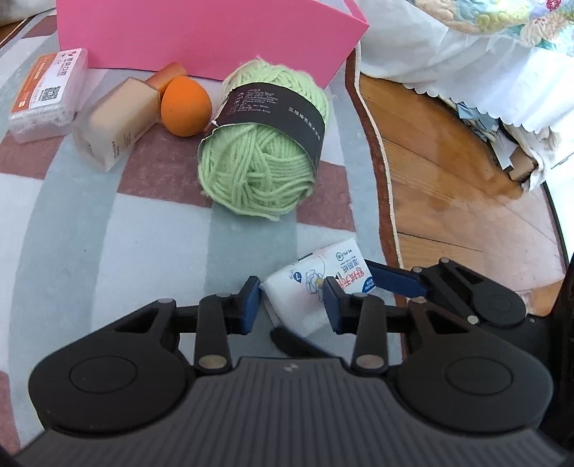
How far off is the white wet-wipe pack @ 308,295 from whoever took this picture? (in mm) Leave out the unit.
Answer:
156
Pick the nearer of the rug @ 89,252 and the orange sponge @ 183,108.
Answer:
rug
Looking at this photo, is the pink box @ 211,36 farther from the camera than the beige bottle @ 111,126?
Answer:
Yes.
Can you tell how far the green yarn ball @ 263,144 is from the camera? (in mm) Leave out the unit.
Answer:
132
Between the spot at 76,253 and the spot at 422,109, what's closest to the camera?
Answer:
spot at 76,253
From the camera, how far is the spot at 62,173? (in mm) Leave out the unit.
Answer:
134
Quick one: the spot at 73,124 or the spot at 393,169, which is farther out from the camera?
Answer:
spot at 393,169
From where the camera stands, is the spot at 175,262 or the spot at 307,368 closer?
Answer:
spot at 307,368
